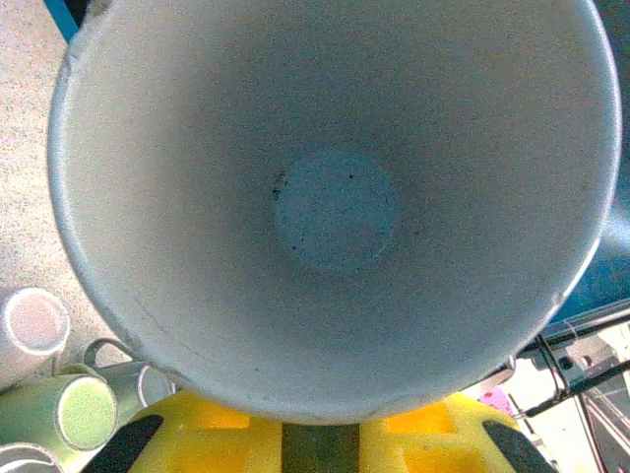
### Could you figure out which of the spot at pixel (x=453, y=425) and the spot at pixel (x=90, y=449) is farther away?
The spot at pixel (x=90, y=449).

### the spot at pixel (x=34, y=275) vs the spot at pixel (x=575, y=319), which is further away
The spot at pixel (x=575, y=319).

### From where this photo was taken, how far away is the spot at pixel (x=158, y=381) (cm)?
37.5 cm.

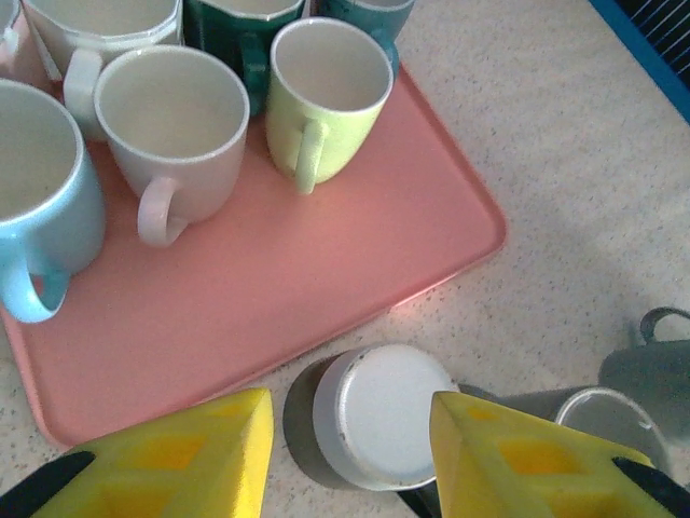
### Could you figure out which of the spot at pixel (x=452, y=370) and the spot at pixel (x=71, y=51) is farther away?
The spot at pixel (x=452, y=370).

### the spot at pixel (x=368, y=126) vs the spot at pixel (x=524, y=405), which is further away
The spot at pixel (x=368, y=126).

### From where this photo was taken, how far away is the spot at pixel (x=549, y=341) (cm)?
36.1 cm.

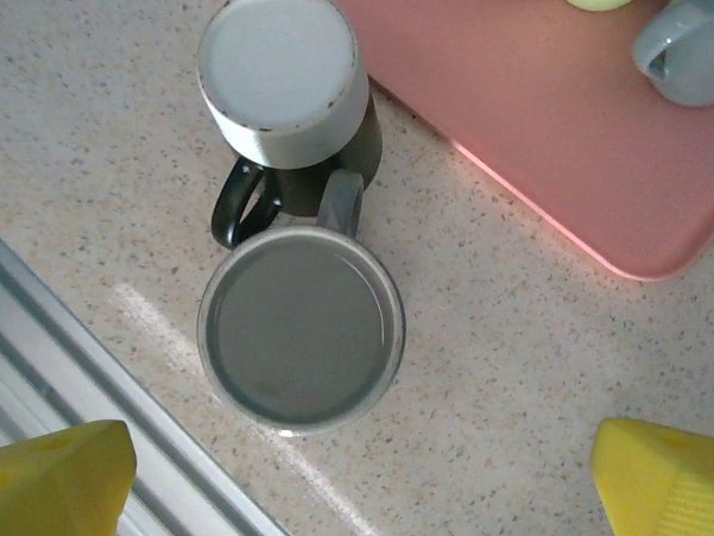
### the spot at pixel (x=346, y=334) vs the spot at pixel (x=656, y=420), which is further away
The spot at pixel (x=656, y=420).

### From where this photo was taken, how far away is the spot at pixel (x=446, y=281) (cm)?
27.7 cm.

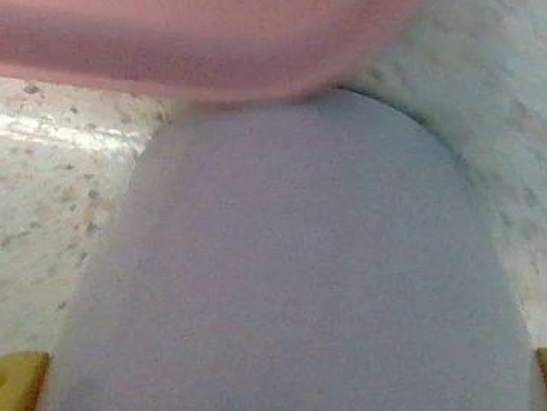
### the spot at pixel (x=48, y=330) vs the spot at pixel (x=526, y=105), which is further away
The spot at pixel (x=48, y=330).

### From where this photo was taken, how far away is the spot at pixel (x=515, y=240) (cm)?
13.5 cm.

